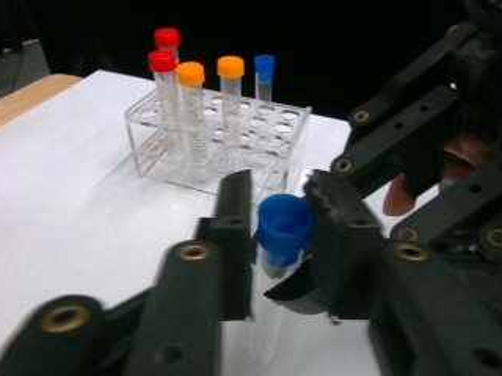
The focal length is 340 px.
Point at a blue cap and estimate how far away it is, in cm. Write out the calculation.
Position in the image: (284, 212)
Edges: (282, 265), (287, 195)
Apparent size = √((287 - 282)² + (265 - 195)²) = 70 px
True size ≈ 2.1 cm
Distance = focal length · true size / apparent size = 340 · 2.1 / 70 = 10.2 cm
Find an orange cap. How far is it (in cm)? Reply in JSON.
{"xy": [229, 63], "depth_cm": 27.6}
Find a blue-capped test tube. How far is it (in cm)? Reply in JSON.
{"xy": [264, 60], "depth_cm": 29.8}
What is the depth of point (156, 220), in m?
0.31
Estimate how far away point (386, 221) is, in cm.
31.3
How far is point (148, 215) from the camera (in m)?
0.31
